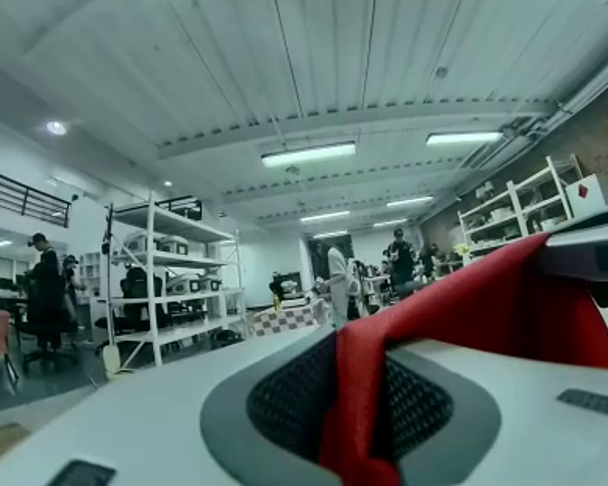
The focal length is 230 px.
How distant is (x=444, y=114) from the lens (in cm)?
234.4

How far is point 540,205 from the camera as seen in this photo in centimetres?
247.3

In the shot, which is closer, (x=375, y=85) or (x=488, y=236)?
(x=375, y=85)

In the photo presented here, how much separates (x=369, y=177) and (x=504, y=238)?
297.8 cm

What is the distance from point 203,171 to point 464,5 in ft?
13.16

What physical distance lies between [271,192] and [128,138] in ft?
8.89

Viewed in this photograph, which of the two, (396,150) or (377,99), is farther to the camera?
(396,150)

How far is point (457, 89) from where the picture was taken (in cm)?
212.8

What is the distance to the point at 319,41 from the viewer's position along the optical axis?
5.184ft

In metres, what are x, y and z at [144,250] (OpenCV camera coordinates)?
(-1.544, 0.107, 2.137)

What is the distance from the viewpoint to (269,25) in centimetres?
140.0

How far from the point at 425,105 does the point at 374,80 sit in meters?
0.85

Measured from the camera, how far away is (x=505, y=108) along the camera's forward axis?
219.7cm

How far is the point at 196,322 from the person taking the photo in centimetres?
338.3

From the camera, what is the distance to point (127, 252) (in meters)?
2.09

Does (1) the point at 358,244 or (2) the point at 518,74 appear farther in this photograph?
(1) the point at 358,244

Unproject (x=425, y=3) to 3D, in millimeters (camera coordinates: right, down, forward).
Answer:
(909, -1891, 1142)
